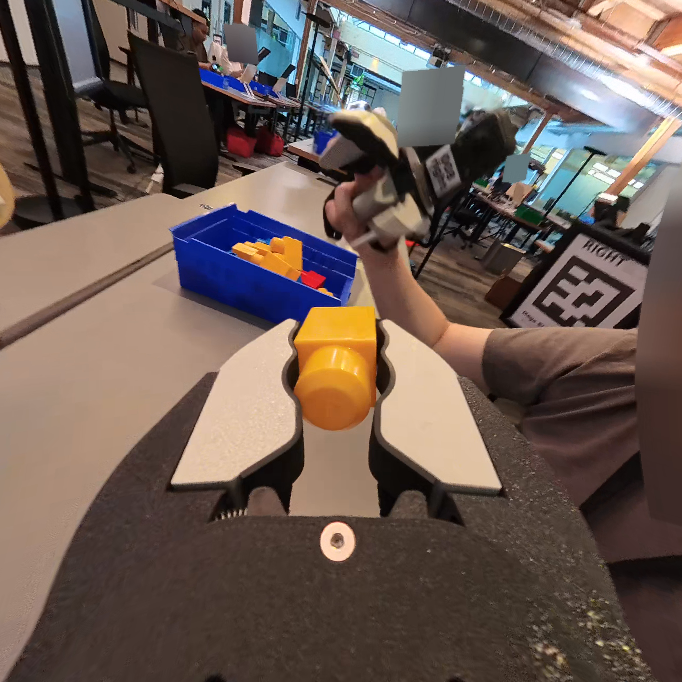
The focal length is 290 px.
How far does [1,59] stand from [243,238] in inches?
234.75

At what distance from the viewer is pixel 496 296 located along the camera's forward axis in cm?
310.2

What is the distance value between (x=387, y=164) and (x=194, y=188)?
111.5 cm

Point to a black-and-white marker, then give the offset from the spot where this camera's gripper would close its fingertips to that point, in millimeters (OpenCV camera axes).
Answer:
(579, 291), offset (583, -112, 554)

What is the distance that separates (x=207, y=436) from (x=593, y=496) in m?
0.409

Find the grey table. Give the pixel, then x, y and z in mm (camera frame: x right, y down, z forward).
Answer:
(92, 361), at (-293, 25, 338)

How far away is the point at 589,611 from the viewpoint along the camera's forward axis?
4.5cm

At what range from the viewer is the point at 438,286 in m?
2.998

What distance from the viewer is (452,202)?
1.916 m

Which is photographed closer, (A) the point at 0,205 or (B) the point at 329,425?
(B) the point at 329,425

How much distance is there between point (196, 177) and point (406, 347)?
5.105 feet

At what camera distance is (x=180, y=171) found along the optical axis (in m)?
1.172

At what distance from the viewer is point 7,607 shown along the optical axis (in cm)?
19.0

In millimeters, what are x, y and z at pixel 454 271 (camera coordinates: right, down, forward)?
(1400, -859, 3541)

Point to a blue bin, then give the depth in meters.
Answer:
(236, 284), 0.466 meters

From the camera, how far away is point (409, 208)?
0.806 ft

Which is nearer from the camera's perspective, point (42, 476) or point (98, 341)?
point (42, 476)

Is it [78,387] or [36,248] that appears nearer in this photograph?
[78,387]

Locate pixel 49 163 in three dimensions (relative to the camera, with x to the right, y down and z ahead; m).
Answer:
(-1.483, -0.903, 1.454)

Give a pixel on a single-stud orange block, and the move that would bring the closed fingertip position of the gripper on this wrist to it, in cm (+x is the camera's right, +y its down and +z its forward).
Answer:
(335,369), offset (-0.1, 1.7, -5.2)

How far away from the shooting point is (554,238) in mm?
4443
